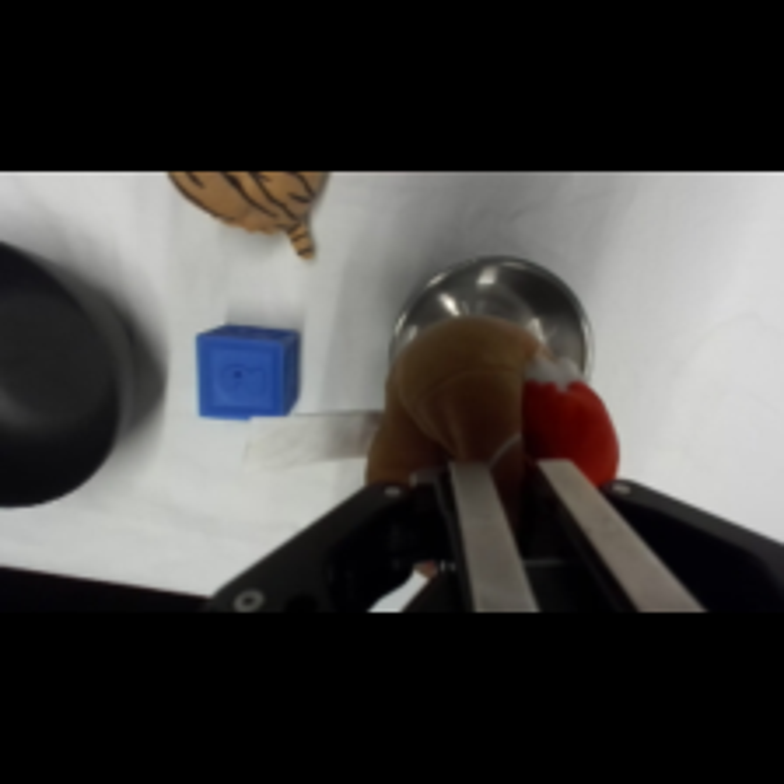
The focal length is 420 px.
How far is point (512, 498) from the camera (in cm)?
11.9
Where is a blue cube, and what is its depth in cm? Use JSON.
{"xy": [246, 372], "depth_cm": 27.0}
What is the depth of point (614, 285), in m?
0.306
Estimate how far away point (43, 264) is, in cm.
24.1
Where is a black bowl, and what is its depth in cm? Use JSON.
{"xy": [61, 400], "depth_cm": 31.8}
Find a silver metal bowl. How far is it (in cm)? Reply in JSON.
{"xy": [495, 299], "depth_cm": 29.0}
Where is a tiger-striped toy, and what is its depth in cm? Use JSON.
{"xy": [257, 197], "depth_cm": 23.3}
